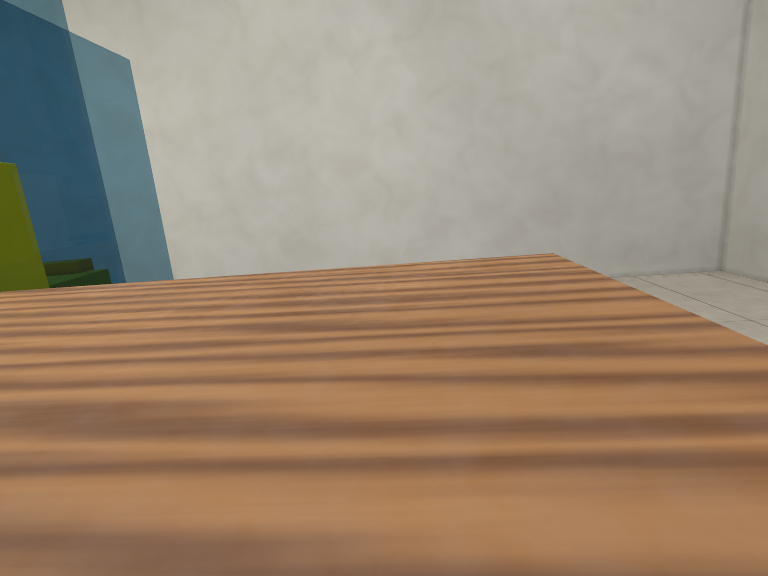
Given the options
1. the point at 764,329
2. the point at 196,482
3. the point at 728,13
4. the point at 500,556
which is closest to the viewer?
the point at 500,556

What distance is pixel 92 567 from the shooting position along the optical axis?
0.164m

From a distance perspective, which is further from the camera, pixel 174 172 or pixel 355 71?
pixel 174 172

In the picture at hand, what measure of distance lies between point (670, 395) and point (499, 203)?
3.869 metres

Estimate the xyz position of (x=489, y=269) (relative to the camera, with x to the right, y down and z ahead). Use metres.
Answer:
(0.176, -0.031, 0.681)

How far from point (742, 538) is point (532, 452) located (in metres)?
0.082

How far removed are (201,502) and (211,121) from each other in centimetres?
436.6

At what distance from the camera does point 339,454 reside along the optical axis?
223 mm

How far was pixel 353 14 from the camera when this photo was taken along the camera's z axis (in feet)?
11.870

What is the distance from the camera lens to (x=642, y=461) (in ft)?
0.649

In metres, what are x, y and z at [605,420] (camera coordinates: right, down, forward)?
(0.127, 0.076, 0.234)

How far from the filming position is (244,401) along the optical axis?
29.2cm

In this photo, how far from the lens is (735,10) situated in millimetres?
3429

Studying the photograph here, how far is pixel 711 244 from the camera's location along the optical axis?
152.35 inches

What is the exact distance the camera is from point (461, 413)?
253 mm

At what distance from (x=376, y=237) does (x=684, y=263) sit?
2.978 m

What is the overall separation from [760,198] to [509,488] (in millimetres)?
4549

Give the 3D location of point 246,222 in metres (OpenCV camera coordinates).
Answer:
(-1.382, -0.658, 4.105)

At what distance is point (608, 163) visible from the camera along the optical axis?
376.5 centimetres

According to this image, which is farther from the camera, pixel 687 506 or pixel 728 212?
pixel 728 212

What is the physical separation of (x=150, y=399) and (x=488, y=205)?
12.786 ft

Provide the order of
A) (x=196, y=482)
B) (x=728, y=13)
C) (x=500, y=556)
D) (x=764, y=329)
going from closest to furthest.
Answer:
(x=500, y=556) → (x=196, y=482) → (x=764, y=329) → (x=728, y=13)

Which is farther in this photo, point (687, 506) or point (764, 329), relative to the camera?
point (764, 329)
